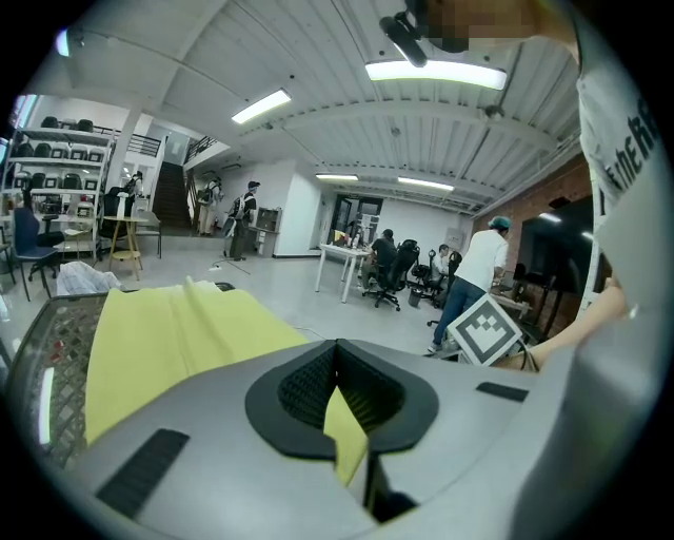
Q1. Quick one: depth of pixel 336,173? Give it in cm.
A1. about 362.0 cm

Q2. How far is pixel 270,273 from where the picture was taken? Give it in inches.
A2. about 109.5 in

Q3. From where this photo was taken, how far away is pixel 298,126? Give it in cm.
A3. about 214.9 cm

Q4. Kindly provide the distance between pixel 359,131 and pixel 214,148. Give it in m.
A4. about 4.214 m

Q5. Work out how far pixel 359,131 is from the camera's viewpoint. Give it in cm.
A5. about 232.2 cm

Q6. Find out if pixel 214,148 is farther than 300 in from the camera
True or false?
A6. false

